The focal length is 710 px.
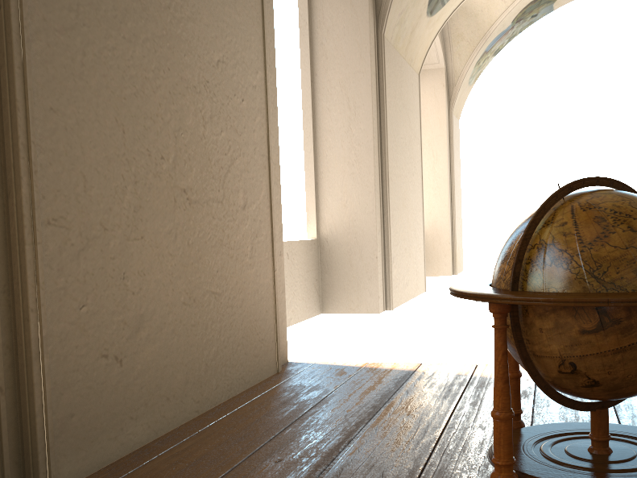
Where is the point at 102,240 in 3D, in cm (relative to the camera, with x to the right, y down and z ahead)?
(-119, 1, 401)

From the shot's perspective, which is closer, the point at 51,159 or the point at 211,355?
the point at 51,159

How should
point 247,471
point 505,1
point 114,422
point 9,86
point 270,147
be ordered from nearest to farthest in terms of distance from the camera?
point 9,86 → point 247,471 → point 114,422 → point 270,147 → point 505,1

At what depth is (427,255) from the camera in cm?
1820

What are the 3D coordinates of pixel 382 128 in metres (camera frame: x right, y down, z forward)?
(0.98, -1.67, 10.89)

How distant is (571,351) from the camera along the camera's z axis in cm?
272

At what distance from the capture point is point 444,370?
6.15 metres

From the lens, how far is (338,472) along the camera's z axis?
12.0ft

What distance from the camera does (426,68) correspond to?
713 inches

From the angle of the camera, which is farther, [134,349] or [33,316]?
[134,349]

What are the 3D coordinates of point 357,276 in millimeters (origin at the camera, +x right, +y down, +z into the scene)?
(592, 555, 10641)

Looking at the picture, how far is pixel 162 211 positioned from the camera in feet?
15.2

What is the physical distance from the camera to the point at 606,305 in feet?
8.03

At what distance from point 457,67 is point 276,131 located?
1230cm

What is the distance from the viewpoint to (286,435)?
437cm

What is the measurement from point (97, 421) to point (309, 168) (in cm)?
724

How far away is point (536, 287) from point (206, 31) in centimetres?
349

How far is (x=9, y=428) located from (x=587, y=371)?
2.63 meters

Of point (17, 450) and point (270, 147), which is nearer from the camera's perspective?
point (17, 450)

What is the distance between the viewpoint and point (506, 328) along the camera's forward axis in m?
2.79

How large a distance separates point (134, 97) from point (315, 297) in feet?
21.4

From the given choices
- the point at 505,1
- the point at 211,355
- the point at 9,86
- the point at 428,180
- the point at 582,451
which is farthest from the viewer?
the point at 428,180

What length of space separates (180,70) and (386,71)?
21.6ft
